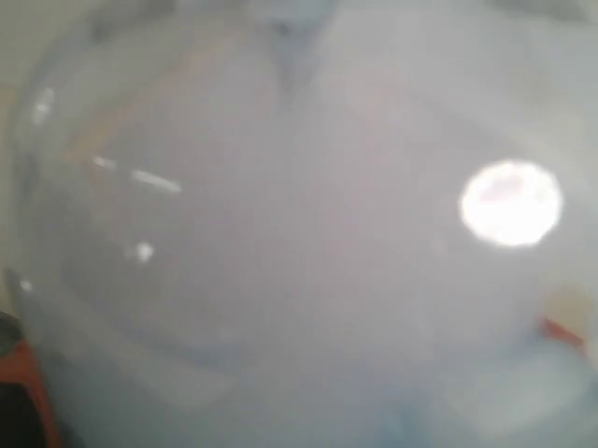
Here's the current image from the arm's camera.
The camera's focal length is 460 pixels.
### Say the depth of pixel x=497, y=307. Use metres.
0.283

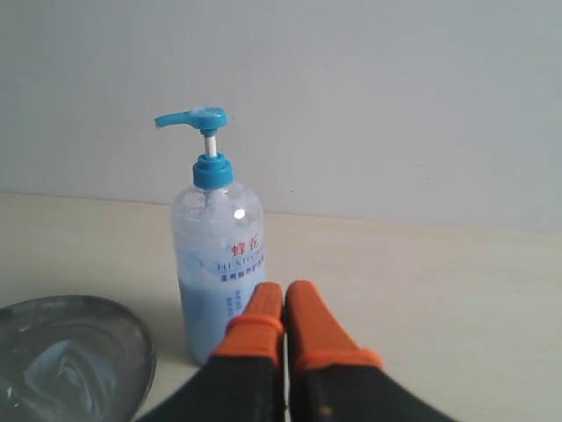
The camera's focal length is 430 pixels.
### Say the depth of pixel x=507, y=183. Use metres.
0.622

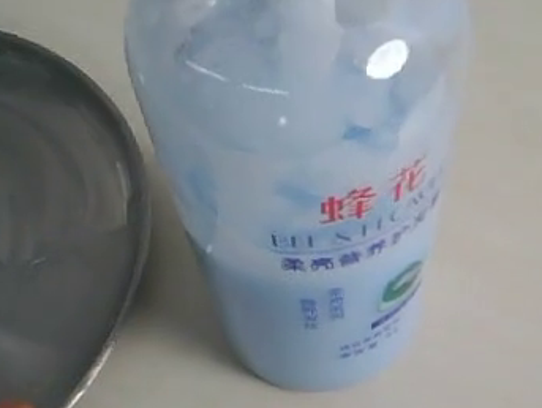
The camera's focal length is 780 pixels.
### Say the depth of pixel x=411, y=219. Use metres.
0.222

